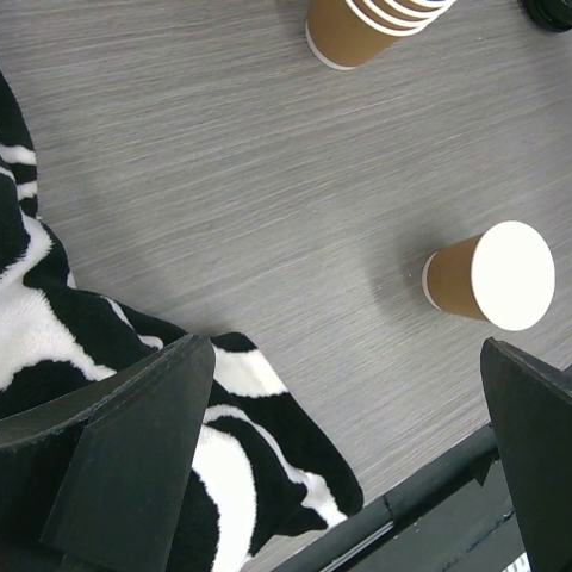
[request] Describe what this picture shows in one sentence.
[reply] A gripper's dark fingers are above a grey wood-grain surface with a black and white patterned fabric on the left, a brown paper cup on the right and a stack of similar cups at the top.
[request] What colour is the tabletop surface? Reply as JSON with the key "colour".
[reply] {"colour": "grey"}
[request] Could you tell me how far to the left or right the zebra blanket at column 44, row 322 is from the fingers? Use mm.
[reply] Left: 134 mm.
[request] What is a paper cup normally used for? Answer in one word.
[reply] Drinking
